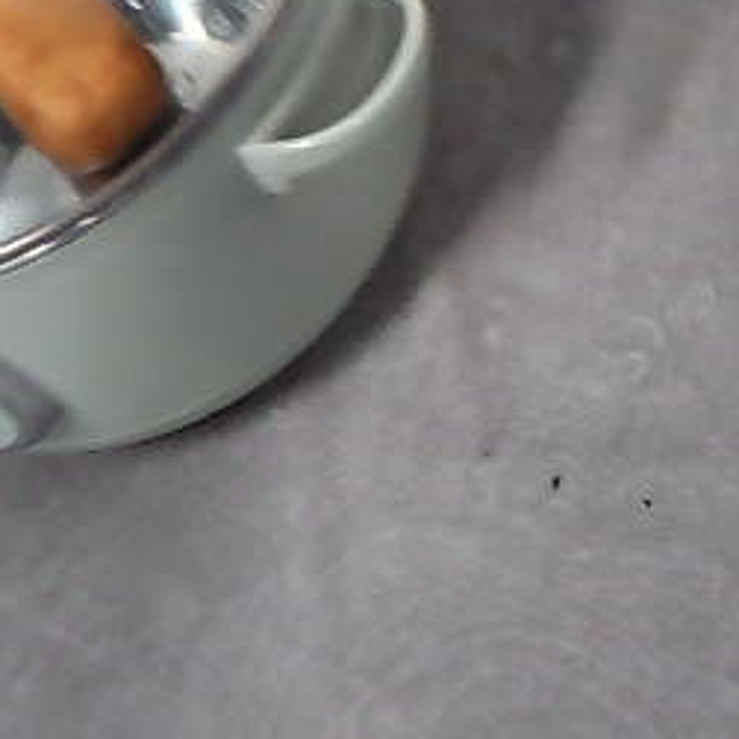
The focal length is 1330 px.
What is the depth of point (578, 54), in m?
0.496
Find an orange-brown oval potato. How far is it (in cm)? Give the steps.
Pixel: (57, 57)
Endpoints: (8, 117), (122, 19)
Size in pixels = √((122 − 8)² + (117 − 19)²) = 150 px
Real size ≈ 5.2 cm
Distance from the camera = focal length × real size ÷ size in pixels = 1330 × 5.2 ÷ 150 = 46.1 cm
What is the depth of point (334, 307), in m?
0.437
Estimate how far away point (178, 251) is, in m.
0.372
